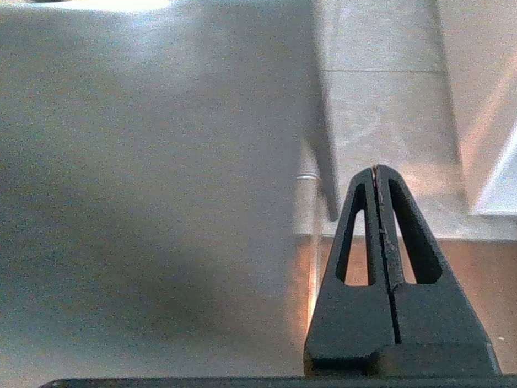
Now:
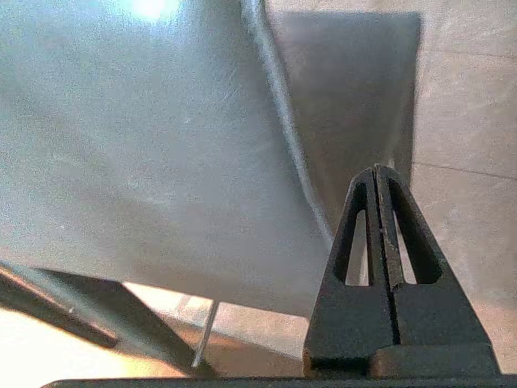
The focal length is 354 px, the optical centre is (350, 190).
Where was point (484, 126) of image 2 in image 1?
[394, 34]
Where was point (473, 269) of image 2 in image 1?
[406, 142]
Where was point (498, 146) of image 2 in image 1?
[409, 48]
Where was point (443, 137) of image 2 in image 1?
[362, 48]
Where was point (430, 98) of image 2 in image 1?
[344, 17]
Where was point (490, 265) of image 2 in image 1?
[419, 137]
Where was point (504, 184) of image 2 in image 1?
[419, 76]
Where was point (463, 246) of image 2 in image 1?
[395, 127]
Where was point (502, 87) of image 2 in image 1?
[405, 1]
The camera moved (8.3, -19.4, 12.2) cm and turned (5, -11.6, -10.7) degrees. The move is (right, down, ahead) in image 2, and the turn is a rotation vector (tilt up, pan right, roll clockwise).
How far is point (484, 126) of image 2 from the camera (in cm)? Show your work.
Same point in image 1: (394, 34)
Lens distortion: small
With the camera's turn undone = (394, 34) rotated by (-5, 11.6, 10.7) degrees = (493, 80)
Shift in y = 80 − 126 = -46 px
Pixels from centre = 80 − 190 = -110 px
Depth = (focal length × move down − pixels from centre × move ahead) / shift = (354 × (-19.4) − (-110) × 12.2) / (-46) = (-6867.6 − (-1342)) / (-46) = -5525.6 / (-46) = 120.1 cm
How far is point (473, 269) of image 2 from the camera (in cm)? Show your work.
Same point in image 1: (406, 142)
Lens distortion: small
With the camera's turn undone = (406, 142) rotated by (-5, 11.6, 10.7) degrees = (488, 190)
Shift in y = 190 − 269 = -79 px
Pixels from centre = 190 − 190 = 0 px
Depth = (focal length × move down − pixels from centre × move ahead) / shift = (354 × (-19.4) − 0 × 12.2) / (-79) = (-6867.6 − 0) / (-79) = -6867.6 / (-79) = 86.9 cm
